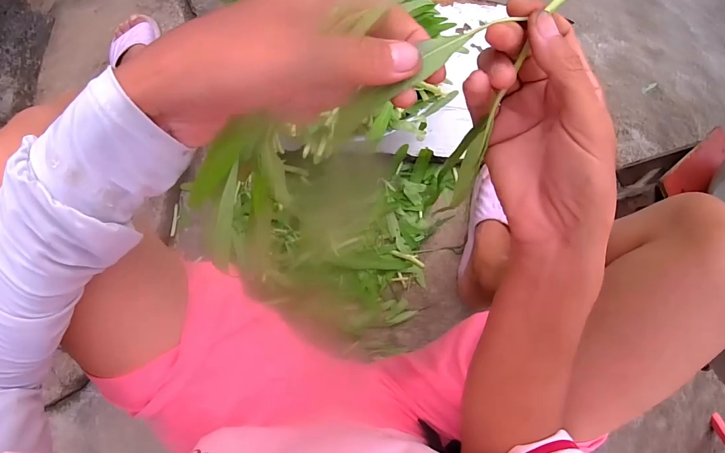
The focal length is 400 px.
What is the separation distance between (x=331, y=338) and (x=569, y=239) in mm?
496

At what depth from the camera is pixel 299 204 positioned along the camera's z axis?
0.625 m

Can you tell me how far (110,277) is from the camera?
24.6 cm

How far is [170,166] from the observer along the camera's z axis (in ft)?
0.556

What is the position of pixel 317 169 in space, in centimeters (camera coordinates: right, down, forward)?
(-6.9, -9.0, 63.0)

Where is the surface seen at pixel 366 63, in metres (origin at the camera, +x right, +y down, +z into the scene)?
(0.002, -0.066, 0.154)

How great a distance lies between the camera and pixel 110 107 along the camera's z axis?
0.125 m

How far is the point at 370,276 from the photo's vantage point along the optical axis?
0.636 metres

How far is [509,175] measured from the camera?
20.1 centimetres

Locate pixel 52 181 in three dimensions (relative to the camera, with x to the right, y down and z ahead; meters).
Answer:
(-0.123, -0.022, 0.126)

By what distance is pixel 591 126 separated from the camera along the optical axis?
153 millimetres

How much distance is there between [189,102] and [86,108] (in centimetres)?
4.2

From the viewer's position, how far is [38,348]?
151 mm

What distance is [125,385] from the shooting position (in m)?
0.253
